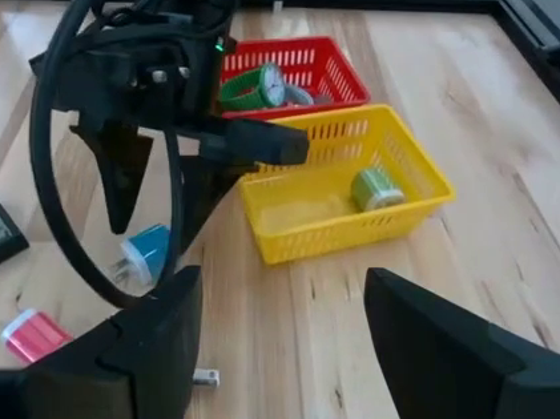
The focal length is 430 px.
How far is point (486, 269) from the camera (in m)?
0.339
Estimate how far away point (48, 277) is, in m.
0.320
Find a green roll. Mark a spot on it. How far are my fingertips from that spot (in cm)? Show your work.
Where the fingertips would meet: at (285, 284), depth ≈ 10.9 cm
Green roll: at (378, 193), depth ≈ 34.3 cm
Ahead = object depth − fingertip depth = 34.3 − 10.9 = 23.4 cm
Right of the fingertips ≈ 9.7 cm
Down from the fingertips ≈ -3.2 cm
Straight-line distance = √(ahead² + right² + down²) = √(23.4² + 9.7² + (-3.2)²) = 25.5 cm
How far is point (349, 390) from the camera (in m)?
0.277
